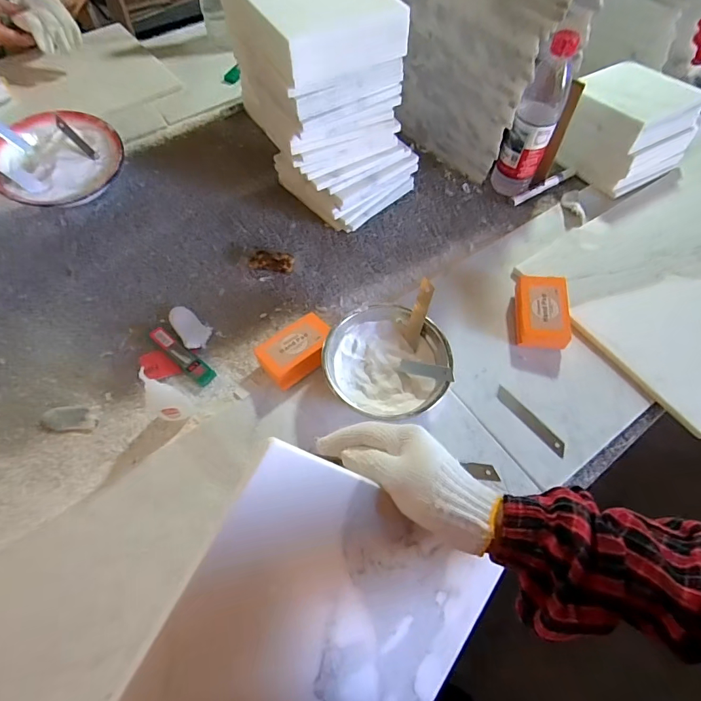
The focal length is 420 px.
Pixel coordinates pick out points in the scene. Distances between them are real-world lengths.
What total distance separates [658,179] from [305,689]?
0.926 meters

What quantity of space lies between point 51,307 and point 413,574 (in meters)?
0.578

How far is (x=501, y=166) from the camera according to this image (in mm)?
690

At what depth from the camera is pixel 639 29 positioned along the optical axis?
806 millimetres

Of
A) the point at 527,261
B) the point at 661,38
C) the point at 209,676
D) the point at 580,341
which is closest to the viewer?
the point at 209,676

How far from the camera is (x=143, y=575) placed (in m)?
0.425

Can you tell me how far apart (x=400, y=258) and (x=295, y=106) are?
25.1 centimetres

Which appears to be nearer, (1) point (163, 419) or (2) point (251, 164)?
(1) point (163, 419)

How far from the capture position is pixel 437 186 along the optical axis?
723 mm

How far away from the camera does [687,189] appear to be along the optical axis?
2.335ft

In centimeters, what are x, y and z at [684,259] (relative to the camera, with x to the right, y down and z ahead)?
(48.9, -13.3, 61.1)

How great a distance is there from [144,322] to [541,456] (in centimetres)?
53.7

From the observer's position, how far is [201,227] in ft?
2.162

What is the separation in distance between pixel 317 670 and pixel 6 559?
0.335m

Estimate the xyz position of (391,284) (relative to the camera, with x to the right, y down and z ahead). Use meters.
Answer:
(0.060, -0.097, 0.611)

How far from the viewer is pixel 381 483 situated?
0.321 meters

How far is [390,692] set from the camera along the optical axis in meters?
0.379

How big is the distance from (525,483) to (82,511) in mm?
482

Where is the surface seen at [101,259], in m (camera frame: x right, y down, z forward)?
(-0.373, -0.137, 0.625)

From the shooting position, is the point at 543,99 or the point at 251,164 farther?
the point at 251,164

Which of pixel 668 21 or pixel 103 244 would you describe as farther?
pixel 668 21

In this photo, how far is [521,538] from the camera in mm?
284

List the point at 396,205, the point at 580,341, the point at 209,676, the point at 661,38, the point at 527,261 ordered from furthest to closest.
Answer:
1. the point at 661,38
2. the point at 396,205
3. the point at 527,261
4. the point at 580,341
5. the point at 209,676
